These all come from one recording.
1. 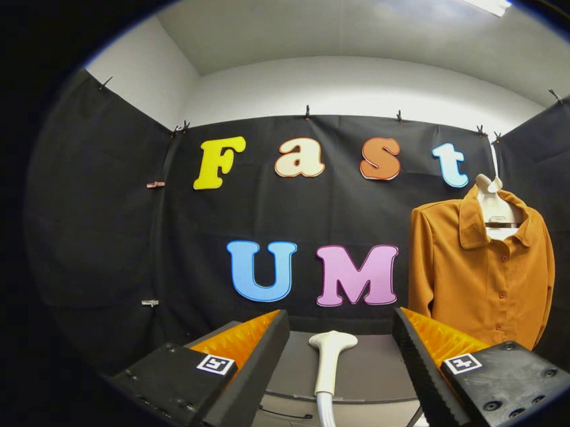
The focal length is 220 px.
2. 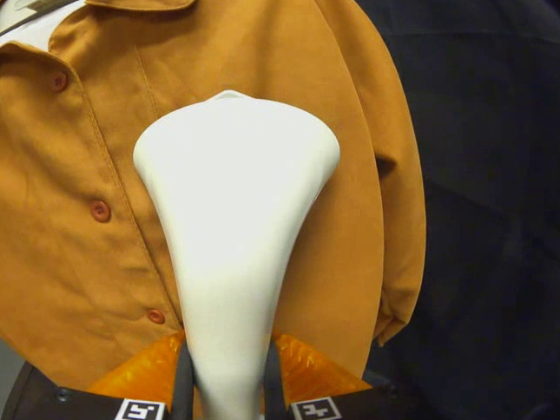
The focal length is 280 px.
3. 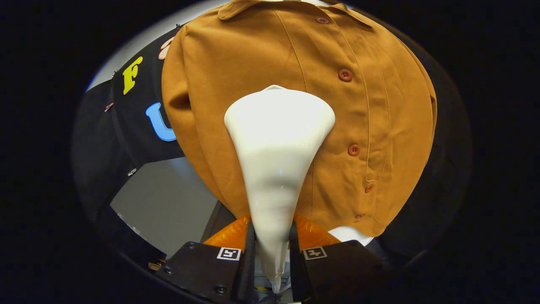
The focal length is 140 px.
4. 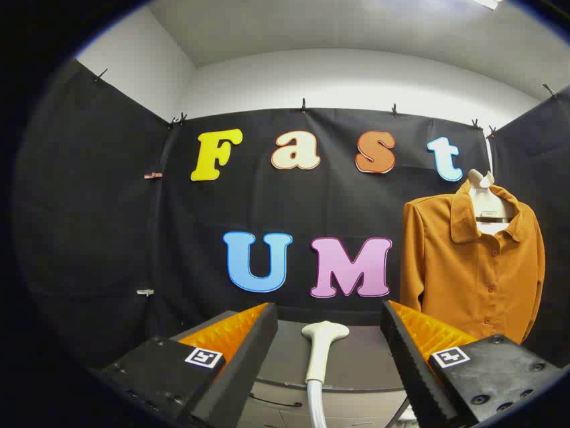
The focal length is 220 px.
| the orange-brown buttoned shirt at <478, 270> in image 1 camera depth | 30.5 centimetres |
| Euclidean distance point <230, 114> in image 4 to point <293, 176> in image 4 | 62.8 centimetres |
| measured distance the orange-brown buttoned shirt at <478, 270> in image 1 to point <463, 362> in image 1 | 42.6 centimetres |
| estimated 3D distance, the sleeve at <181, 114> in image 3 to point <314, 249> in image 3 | 20.5 centimetres |
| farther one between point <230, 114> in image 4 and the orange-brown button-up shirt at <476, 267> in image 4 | point <230, 114> in image 4 |
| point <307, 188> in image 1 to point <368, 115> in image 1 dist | 61.8 centimetres |
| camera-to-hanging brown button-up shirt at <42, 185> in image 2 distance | 14.5 centimetres |
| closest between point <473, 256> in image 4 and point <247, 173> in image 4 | point <473, 256> in image 4 |
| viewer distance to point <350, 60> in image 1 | 121.6 centimetres |
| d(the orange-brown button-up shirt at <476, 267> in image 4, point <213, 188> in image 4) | 113.3 centimetres |
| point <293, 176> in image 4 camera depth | 104.6 centimetres |
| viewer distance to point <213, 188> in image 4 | 109.6 centimetres |
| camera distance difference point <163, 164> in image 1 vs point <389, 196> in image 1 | 22.2 centimetres |
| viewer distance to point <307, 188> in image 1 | 102.5 centimetres |
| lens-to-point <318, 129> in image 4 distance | 106.9 centimetres |
